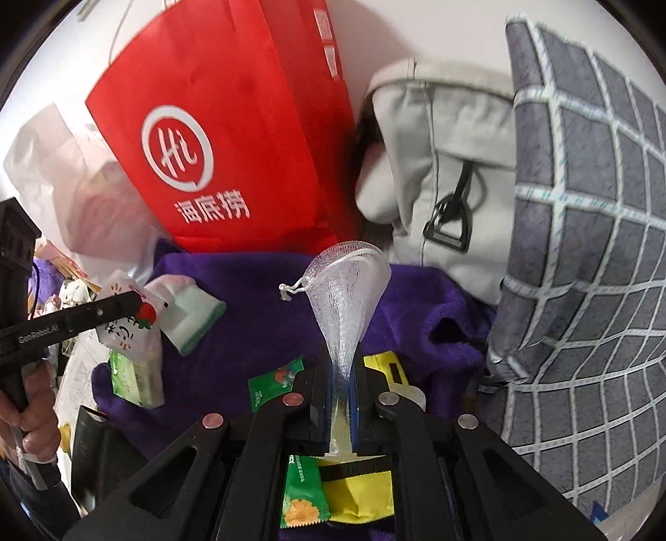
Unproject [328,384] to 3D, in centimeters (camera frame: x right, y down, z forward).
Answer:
(-0.4, 3.6, 8.7)

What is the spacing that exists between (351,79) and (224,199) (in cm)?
16.2

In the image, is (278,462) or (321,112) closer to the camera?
(278,462)

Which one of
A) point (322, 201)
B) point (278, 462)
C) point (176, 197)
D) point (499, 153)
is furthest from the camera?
point (176, 197)

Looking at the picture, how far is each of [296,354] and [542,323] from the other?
0.17 m

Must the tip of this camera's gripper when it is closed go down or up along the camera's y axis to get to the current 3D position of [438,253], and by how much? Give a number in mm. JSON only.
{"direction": "up", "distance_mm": 57}

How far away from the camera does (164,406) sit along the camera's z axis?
183 mm

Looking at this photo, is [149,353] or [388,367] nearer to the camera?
[388,367]

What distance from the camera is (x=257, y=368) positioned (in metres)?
0.20

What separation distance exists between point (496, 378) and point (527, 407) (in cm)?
3.8

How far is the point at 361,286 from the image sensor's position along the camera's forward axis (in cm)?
11.8

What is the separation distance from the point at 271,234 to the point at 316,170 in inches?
2.99

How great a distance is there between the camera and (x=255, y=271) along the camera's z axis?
236 mm

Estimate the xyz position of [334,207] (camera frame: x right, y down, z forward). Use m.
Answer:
(-0.003, -0.060, 0.197)

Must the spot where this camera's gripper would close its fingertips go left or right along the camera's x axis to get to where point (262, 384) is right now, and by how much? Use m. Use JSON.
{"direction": "left", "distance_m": 0.061}

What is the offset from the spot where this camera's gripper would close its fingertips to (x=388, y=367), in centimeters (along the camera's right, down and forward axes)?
(3.0, 1.6, 2.2)

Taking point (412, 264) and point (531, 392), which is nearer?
point (531, 392)

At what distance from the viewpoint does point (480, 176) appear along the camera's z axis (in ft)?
0.42

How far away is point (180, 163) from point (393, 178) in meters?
0.17

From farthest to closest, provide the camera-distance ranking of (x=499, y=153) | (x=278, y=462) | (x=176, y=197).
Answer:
(x=176, y=197) → (x=499, y=153) → (x=278, y=462)

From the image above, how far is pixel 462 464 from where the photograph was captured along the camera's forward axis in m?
0.05

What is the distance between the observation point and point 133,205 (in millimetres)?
248

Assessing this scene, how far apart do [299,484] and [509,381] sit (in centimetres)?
13.2

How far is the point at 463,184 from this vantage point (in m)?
0.14

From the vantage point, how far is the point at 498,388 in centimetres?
12.4

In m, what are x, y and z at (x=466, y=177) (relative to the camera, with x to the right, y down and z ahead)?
(0.079, -0.064, 0.134)

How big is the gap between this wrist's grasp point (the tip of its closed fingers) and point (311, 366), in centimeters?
6.8
